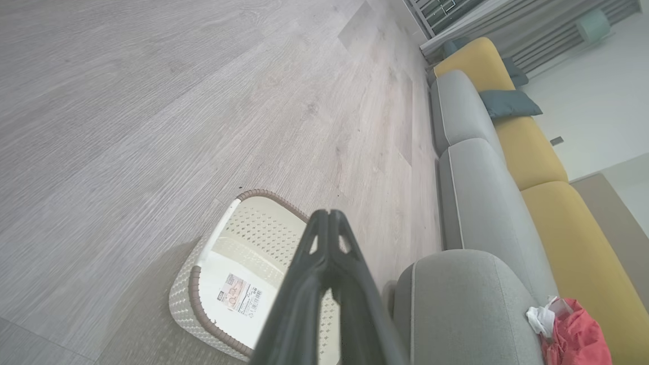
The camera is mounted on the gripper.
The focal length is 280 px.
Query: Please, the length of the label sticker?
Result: 7.7 cm
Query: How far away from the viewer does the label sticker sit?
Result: 50.9 cm
